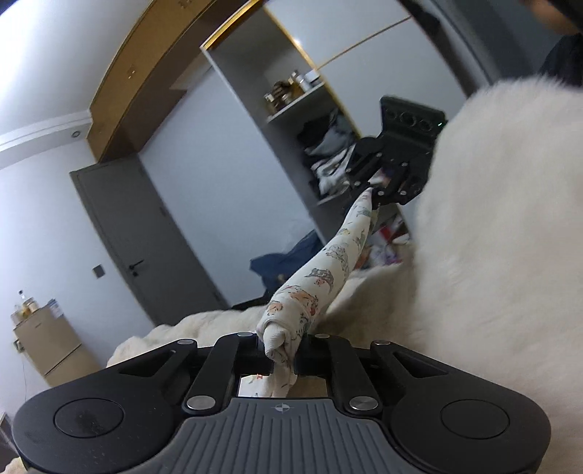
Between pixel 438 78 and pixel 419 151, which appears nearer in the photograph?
pixel 419 151

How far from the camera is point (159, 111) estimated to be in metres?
2.014

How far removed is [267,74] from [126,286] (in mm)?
2044

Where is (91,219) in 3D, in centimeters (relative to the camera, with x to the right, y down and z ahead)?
(-171.6, -37.0, 198.2)

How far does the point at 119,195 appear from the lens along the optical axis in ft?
7.384

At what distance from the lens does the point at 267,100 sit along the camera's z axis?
1.466 m

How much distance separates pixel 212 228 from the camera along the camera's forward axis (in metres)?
2.501

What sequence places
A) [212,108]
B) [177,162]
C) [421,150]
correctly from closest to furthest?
[421,150] < [212,108] < [177,162]

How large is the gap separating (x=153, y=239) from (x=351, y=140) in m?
1.997

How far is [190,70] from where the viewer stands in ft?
5.467

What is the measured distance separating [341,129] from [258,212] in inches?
40.98

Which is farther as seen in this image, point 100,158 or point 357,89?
point 100,158

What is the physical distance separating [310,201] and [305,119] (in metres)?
0.555

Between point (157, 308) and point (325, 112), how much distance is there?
2078mm

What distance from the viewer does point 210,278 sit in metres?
2.800

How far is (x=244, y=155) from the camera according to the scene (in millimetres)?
2016

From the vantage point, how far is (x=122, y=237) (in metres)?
2.186

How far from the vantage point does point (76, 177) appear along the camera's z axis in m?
1.924

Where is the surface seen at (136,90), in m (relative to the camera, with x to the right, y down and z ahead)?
(-1.104, -1.274, 1.531)

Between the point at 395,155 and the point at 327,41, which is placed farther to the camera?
the point at 327,41

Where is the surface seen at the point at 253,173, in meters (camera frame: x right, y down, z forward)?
(-0.241, -0.684, 2.052)

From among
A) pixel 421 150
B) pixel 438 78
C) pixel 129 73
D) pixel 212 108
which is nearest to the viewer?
pixel 421 150

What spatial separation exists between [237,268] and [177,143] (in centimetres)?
133.1
